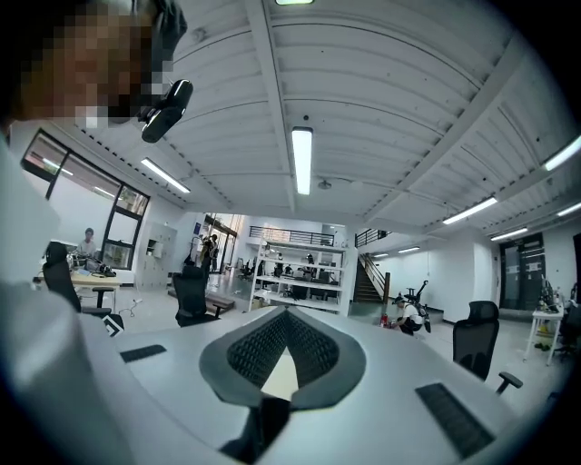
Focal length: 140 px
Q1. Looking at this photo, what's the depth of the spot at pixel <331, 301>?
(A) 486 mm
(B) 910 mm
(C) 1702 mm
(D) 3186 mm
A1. (D)

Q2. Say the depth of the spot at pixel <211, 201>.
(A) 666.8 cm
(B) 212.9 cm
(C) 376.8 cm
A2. (C)

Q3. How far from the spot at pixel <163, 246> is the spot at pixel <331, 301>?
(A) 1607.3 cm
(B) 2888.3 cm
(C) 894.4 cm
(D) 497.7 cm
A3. (D)

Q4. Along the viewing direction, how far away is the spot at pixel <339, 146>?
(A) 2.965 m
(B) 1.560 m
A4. (B)

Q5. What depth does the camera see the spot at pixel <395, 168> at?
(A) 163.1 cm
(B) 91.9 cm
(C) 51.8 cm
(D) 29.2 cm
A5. (A)

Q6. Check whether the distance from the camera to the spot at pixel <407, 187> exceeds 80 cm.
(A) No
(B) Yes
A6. (B)

